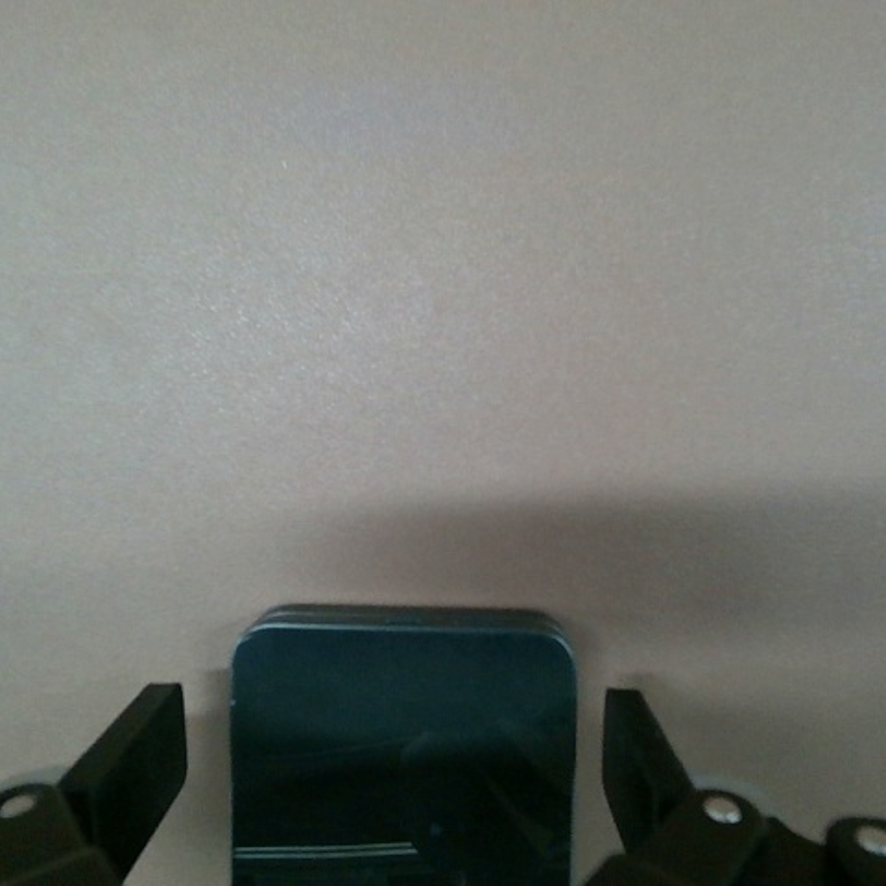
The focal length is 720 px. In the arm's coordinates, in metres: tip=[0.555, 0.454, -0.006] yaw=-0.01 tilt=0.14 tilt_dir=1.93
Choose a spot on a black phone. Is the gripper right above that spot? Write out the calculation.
Black phone: at (401, 674)
Where the gripper would land: (400, 705)
Error right in the picture: about 0.002 m
Error up in the picture: about 0.012 m
Picture right, in the arm's axes = (cos(yaw), sin(yaw)) = (cos(-0.01), sin(-0.01)) = (1.000, -0.010)
Picture up, in the arm's axes = (-sin(yaw), cos(yaw)) = (0.010, 1.000)
Move = error right * picture right + error up * picture up = 0.002 * (1.000, -0.010) + 0.012 * (0.010, 1.000) = (0.002, 0.012) m
Goal = tip + move = (0.555, 0.454) + (0.002, 0.012) = (0.557, 0.466) m
Distance to move = sqrt(0.002^2 + 0.012^2) = 0.012 m
Lined up (within 0.02 m)? 0.012 < 0.02, so yes
